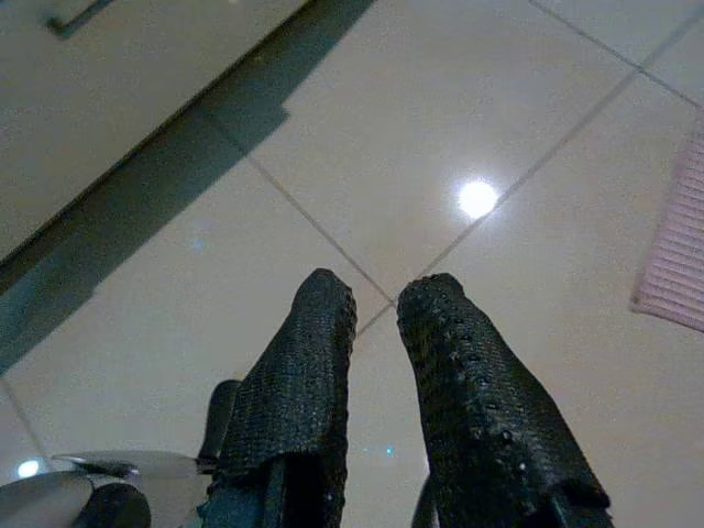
Relative to the spot at pixel (451, 385), the spot at pixel (305, 286) is further back by 27 millimetres.
As far as I can tell, the spot at pixel (480, 381) is 65 millimetres from the camera.
The depth at the spot at pixel (239, 183) is 787 millimetres.
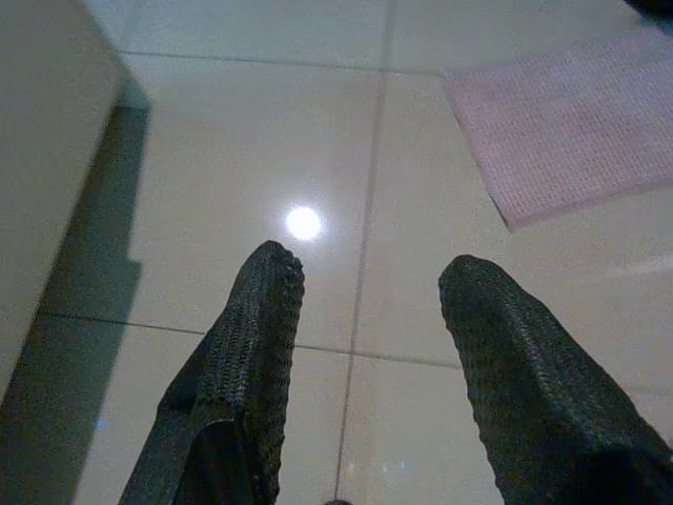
Relative to the spot at pixel (567, 363), the spot at pixel (342, 284) is further back by 619 millimetres.
As far as I can tell, the spot at pixel (569, 162) is 737 millimetres from the camera.
The depth at the spot at pixel (527, 359) is 67 millimetres.
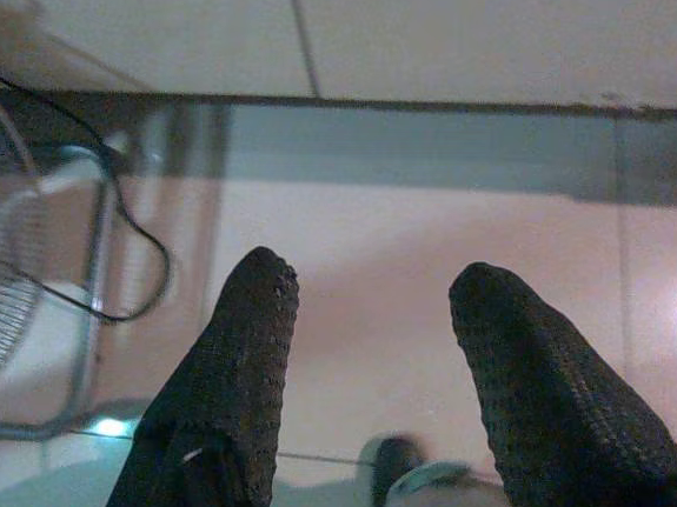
Relative to the spot at pixel (196, 408), the spot at pixel (184, 297) is further back by 625 millimetres.
As far as I can tell, the spot at pixel (261, 206) is 717 millimetres from the camera.
The depth at the spot at pixel (635, 318) is 629 millimetres.
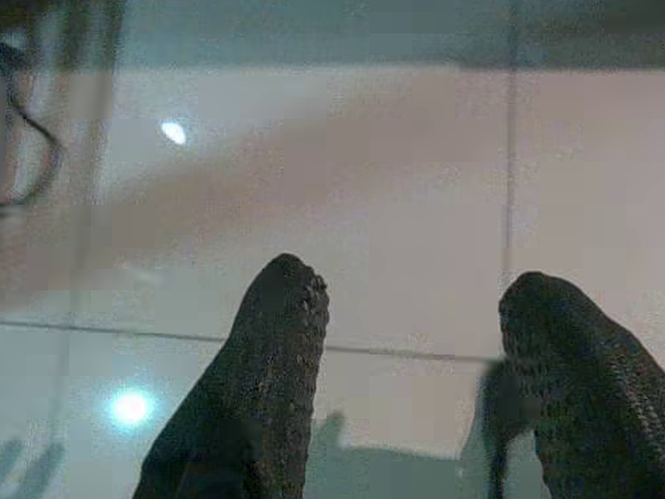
Relative to the spot at pixel (614, 410), the spot at pixel (157, 332) is further back by 675 millimetres.
As far as I can tell, the spot at pixel (424, 340) is 634 millimetres from the camera.
The depth at the spot at pixel (79, 301) is 778 millimetres.
